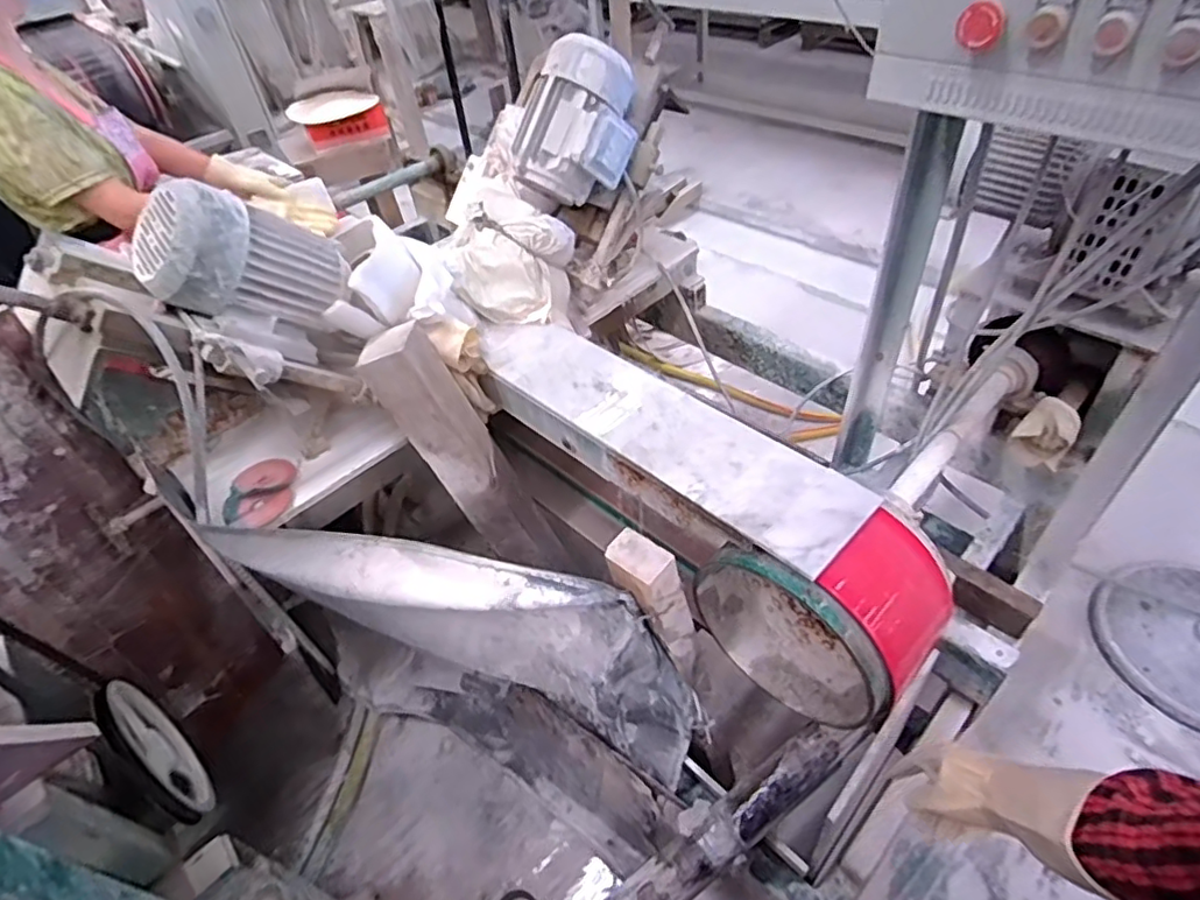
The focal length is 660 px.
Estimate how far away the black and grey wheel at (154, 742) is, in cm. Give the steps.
Edge pixels: (104, 683), (210, 813)
Real size ≈ 21.8 cm
Apparent size = √((210 − 104)² + (813 − 683)²) = 168 px
Depth = focal length × real size ÷ apparent size = 660 × 21.8 ÷ 168 = 85.6 cm
